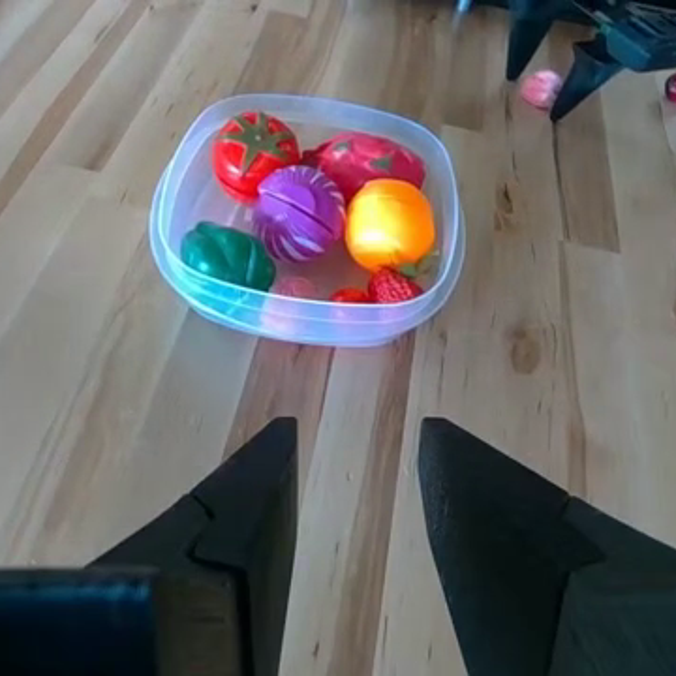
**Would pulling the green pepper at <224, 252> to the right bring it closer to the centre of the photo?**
yes

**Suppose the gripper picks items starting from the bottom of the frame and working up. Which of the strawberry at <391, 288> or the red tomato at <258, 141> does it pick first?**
the strawberry

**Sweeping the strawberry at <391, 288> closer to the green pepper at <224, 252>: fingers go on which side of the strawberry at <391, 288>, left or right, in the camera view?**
right

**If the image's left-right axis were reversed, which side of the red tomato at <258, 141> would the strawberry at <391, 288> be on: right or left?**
left

